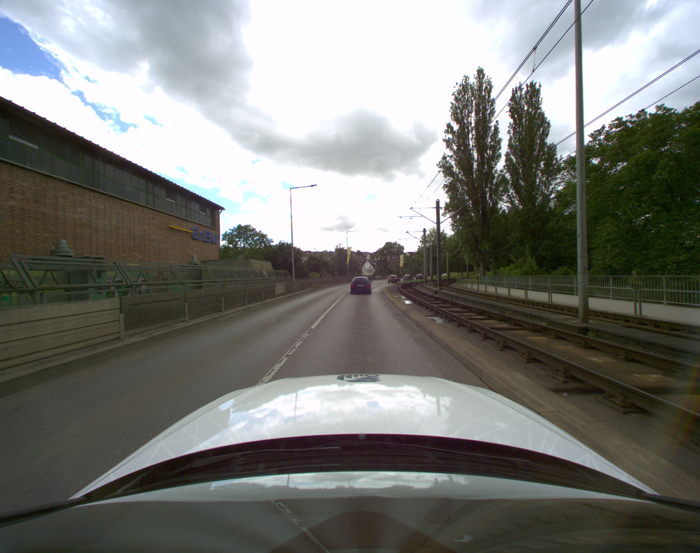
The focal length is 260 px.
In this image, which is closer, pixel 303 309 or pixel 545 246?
pixel 303 309

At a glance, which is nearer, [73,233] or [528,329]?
[528,329]

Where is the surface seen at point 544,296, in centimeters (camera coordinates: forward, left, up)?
(1607, -1164, -128)

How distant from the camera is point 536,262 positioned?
25267 millimetres

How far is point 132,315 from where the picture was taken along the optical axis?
5967 millimetres

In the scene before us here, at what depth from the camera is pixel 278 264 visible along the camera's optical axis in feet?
160

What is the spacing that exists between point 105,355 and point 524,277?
25389 millimetres

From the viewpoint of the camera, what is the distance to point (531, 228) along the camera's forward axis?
110 feet

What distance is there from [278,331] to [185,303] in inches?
120

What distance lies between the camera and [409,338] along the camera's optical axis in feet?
21.0

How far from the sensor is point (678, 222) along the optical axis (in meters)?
24.2

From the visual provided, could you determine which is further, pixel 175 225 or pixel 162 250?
pixel 175 225

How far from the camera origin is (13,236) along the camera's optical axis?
36.3 feet

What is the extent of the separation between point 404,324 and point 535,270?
24373mm

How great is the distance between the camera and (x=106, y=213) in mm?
15183

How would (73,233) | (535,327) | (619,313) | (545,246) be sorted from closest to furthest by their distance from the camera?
1. (535,327)
2. (619,313)
3. (73,233)
4. (545,246)

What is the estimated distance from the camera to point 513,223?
108ft

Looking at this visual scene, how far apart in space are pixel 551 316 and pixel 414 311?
13.8 ft

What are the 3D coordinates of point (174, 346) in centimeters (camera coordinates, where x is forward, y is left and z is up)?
(592, 407, -160)

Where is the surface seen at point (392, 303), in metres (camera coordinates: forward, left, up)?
(14.43, -2.07, -1.55)

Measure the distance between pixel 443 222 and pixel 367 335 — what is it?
15.9m

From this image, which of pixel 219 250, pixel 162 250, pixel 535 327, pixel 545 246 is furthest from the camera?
pixel 545 246

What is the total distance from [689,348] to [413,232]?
2925 centimetres
